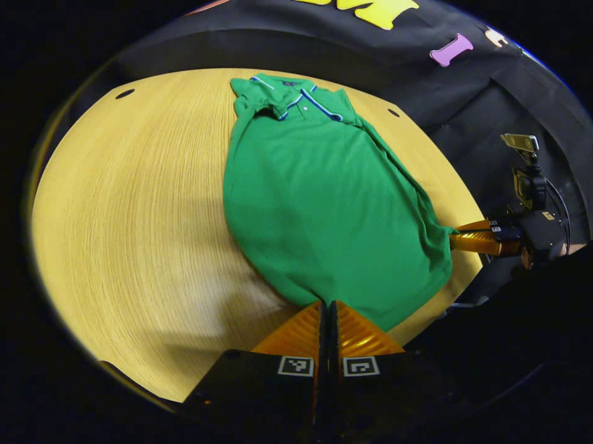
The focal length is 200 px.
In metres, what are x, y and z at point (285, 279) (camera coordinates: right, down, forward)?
(-0.010, 0.052, 0.151)

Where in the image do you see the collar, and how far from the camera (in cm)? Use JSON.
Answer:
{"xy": [295, 99], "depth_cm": 29.9}

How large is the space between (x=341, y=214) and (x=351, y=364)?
0.561ft

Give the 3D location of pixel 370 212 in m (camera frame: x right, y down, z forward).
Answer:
(0.087, -0.013, 0.221)

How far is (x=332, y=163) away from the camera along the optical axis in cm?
24.4

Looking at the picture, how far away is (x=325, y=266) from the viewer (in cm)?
16.9

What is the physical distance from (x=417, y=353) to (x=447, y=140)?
1060 mm

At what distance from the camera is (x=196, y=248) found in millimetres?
146

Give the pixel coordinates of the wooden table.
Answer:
(123, 216)

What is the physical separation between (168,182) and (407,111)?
933 millimetres

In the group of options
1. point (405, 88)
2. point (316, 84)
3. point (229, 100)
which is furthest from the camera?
point (405, 88)

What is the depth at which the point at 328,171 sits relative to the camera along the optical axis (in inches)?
9.21

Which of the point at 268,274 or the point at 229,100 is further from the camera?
the point at 229,100

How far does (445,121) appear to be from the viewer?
684 millimetres

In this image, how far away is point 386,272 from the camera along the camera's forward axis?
18.6 cm

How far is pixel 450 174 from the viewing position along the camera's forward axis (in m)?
0.43

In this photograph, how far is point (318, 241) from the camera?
0.18 meters

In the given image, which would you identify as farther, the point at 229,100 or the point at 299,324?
the point at 229,100

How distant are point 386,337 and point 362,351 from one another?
0.059ft
